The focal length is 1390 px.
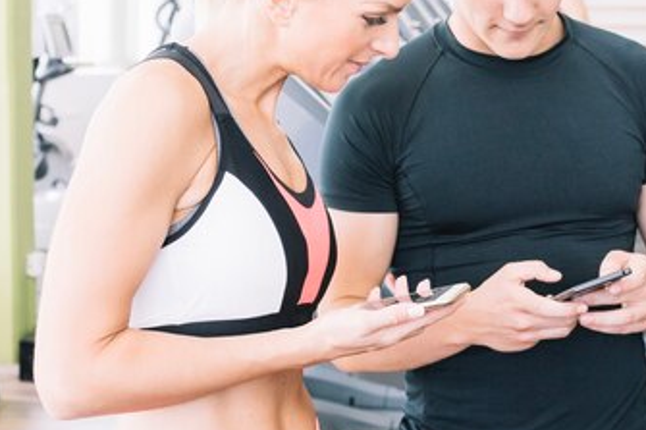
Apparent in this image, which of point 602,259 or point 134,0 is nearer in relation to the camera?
point 602,259

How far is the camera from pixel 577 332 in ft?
5.49

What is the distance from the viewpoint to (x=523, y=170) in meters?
1.65

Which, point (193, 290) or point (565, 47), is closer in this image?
point (193, 290)

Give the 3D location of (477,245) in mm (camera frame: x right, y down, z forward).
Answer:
(187, 37, 1675)

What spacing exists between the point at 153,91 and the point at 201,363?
0.24 meters

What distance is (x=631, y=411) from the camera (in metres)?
1.68

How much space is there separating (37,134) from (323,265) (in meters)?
6.32

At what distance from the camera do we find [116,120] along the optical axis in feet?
3.94

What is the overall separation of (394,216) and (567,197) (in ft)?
0.69

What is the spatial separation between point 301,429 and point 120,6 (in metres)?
8.08

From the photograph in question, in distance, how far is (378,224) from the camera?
167 centimetres

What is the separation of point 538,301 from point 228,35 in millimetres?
457

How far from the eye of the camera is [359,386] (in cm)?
418

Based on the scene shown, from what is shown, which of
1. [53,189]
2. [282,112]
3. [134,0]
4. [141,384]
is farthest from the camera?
[134,0]

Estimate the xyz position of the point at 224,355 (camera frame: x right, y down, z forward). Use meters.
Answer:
(-0.09, 0.12, 1.23)

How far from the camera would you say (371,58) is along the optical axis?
1390 mm

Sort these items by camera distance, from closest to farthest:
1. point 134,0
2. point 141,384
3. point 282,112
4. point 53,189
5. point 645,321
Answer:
point 141,384 < point 645,321 < point 282,112 < point 53,189 < point 134,0

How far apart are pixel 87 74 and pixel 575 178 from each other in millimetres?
7396

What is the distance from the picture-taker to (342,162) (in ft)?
5.53

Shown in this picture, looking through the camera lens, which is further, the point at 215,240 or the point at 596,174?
the point at 596,174

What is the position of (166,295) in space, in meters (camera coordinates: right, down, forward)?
(-0.14, 0.07, 1.25)

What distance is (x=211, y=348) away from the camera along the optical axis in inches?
48.4
